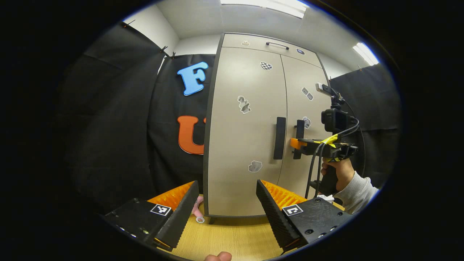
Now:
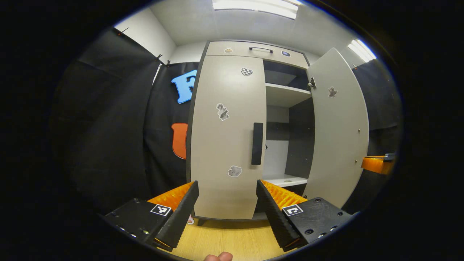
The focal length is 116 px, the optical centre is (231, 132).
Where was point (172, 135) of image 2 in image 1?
[178, 128]
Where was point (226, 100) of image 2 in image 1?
[246, 92]
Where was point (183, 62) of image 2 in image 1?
[189, 54]
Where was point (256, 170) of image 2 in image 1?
[276, 165]
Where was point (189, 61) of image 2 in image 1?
[195, 53]
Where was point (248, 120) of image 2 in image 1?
[270, 114]
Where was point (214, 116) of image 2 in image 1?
[235, 109]
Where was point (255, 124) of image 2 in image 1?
[278, 118]
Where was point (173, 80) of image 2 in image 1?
[179, 72]
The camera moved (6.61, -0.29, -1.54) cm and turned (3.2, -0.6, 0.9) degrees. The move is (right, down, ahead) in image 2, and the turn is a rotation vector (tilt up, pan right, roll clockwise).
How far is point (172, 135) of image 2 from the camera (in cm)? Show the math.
Match in image 1: (178, 128)
Lens distortion: too large to triangulate
Depth by eye ≈ 72.7 cm
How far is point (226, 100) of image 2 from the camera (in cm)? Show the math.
Match in image 1: (246, 92)
Lens distortion: too large to triangulate
Depth by eye ≈ 34.9 cm
